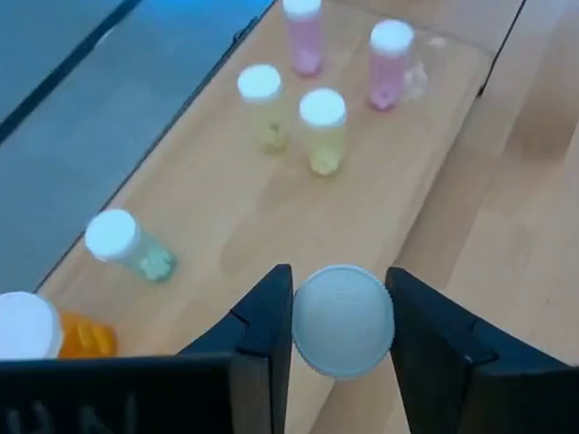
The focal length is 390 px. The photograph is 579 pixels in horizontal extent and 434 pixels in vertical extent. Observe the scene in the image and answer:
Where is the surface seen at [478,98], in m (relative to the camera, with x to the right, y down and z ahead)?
(0.172, -0.108, 0.346)

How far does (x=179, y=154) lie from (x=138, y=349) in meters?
0.139

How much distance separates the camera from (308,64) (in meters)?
0.307

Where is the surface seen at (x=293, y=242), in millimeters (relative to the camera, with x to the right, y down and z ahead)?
(3, 17, 260)

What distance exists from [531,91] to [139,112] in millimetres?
1432

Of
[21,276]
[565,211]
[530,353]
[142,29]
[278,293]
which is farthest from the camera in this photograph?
[142,29]

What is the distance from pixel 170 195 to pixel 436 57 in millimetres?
234

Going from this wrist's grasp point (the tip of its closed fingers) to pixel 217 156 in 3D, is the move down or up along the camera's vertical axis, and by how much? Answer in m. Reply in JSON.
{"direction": "up", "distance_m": 0.065}

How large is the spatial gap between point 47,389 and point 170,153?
277 millimetres

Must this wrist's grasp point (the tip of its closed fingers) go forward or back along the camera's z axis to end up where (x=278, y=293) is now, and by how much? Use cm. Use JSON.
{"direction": "back", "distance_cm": 2.3}

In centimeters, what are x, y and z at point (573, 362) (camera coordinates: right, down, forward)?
(19.3, 9.9, 25.1)

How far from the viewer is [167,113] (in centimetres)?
148.9

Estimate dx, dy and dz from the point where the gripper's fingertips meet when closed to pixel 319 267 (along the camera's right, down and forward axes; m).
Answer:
(0.003, 0.012, 0.142)

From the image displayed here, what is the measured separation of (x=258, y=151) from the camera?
0.291 metres

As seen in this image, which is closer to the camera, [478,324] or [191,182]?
[478,324]

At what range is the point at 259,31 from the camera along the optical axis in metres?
0.339

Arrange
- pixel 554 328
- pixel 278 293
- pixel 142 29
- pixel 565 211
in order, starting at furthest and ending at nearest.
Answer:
1. pixel 142 29
2. pixel 565 211
3. pixel 554 328
4. pixel 278 293

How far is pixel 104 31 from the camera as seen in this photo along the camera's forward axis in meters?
1.722

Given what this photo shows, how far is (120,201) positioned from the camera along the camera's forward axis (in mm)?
285

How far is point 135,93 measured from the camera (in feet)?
5.090

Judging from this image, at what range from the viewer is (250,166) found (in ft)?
0.941

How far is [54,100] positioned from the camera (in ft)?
5.173

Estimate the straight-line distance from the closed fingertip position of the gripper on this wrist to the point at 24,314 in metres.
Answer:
0.163

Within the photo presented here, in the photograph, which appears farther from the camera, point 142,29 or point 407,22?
point 142,29

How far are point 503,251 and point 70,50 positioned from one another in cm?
192.6

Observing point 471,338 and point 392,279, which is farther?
point 392,279

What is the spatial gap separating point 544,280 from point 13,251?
150.5 centimetres
